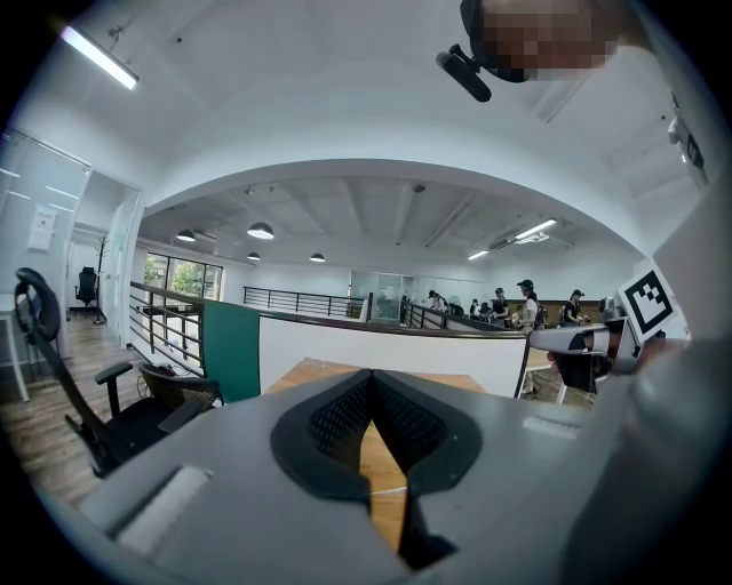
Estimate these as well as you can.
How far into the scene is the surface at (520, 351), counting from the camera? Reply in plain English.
That's 0.88 metres.
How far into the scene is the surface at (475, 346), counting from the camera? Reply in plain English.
That's 0.91 metres.
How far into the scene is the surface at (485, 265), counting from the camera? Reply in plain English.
That's 5.57 metres.
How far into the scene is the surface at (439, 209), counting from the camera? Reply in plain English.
That's 4.04 metres.
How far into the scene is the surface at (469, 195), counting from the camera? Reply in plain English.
That's 3.21 metres.
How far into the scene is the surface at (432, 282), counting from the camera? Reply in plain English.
That's 5.63 metres.
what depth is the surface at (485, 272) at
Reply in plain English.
5.56 metres.
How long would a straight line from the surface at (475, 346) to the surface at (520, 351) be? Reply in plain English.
Around 0.38 metres, point to point.
